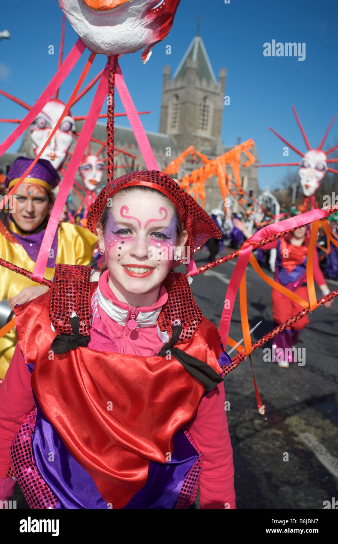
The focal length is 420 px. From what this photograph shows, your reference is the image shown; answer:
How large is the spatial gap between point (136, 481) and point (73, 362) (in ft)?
1.39

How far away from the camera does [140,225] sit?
52.1 inches

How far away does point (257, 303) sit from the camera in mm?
8531

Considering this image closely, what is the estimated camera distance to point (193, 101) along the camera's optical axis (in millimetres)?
63062

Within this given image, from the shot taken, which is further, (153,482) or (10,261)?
(10,261)

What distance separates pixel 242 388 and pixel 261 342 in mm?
2948

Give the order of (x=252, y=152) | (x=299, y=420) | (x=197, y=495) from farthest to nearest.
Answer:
(x=252, y=152) > (x=299, y=420) > (x=197, y=495)

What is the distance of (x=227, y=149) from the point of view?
61.9 metres

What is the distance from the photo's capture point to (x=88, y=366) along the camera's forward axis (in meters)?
1.34

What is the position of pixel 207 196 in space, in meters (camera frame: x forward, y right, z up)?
(49.75, 4.47, 8.87)

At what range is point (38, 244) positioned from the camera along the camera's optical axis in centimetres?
242

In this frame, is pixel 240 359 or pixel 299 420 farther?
pixel 299 420

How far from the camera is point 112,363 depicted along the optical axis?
132 centimetres

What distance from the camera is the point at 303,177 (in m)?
6.09

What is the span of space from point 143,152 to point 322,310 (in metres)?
7.78

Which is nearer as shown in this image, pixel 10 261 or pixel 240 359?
pixel 240 359

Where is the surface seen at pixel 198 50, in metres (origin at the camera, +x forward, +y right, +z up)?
(62.34, 4.34, 32.50)

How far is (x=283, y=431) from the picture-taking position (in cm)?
362

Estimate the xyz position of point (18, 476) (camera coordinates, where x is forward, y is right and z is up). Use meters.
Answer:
(1.42, -0.50, -0.68)

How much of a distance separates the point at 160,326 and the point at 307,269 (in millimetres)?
665

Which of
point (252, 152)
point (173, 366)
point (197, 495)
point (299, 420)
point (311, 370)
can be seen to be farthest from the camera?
point (252, 152)

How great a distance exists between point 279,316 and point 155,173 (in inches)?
162

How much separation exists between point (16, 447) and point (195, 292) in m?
8.01
